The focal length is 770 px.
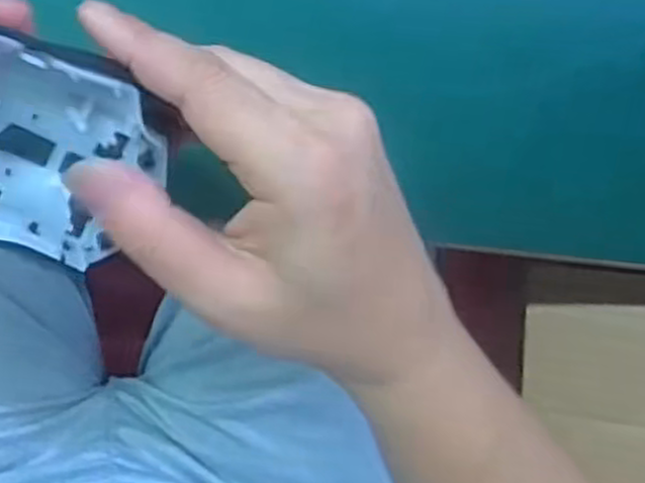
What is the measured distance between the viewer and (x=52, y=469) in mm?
436

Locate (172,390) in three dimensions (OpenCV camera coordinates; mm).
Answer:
(-95, 91, 491)

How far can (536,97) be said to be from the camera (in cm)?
40.4

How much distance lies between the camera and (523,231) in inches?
16.29

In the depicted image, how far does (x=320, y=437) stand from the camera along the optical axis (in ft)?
1.483

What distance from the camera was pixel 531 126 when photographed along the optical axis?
1.333ft

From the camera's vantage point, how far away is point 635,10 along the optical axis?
41.0 cm

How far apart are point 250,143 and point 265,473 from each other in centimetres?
27.7

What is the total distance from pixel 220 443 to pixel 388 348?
0.736 ft

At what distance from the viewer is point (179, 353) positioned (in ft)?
1.604

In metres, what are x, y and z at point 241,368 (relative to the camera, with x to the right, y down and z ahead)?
(-0.050, 0.071, 0.461)

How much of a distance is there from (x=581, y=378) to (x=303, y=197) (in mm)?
371

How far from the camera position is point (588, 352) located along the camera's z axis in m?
0.553

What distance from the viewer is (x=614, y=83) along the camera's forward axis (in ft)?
1.342

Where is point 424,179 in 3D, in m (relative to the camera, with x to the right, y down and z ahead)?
(0.047, -0.033, 0.402)

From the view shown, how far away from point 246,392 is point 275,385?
19mm
